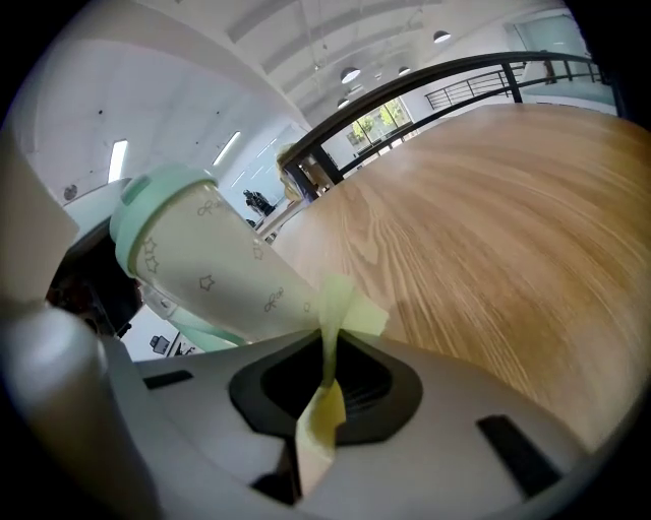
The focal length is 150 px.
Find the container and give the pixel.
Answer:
(203, 265)

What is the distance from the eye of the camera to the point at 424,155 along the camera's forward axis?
0.305 metres

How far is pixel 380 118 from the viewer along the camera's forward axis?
4276mm

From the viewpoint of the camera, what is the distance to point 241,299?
88 millimetres

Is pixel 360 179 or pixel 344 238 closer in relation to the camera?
pixel 344 238

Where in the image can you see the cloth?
(340,306)

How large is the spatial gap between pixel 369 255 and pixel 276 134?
528.9 centimetres

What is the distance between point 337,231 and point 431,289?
0.219 metres

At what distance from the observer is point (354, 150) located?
509.5cm

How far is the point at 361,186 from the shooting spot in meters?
0.410

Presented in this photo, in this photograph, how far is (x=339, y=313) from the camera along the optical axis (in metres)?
0.096

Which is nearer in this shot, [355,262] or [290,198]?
[355,262]

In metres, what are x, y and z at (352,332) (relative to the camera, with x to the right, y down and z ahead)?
(0.014, 0.052, 0.093)

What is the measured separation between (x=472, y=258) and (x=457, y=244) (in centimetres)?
2.3

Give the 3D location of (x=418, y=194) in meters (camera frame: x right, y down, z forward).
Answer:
(0.141, -0.095, 0.218)

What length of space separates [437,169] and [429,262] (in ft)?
0.724

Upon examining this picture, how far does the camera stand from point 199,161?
3279 millimetres

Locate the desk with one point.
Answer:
(487, 214)

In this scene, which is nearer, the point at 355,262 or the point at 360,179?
the point at 355,262

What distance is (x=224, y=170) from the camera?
393.0 centimetres
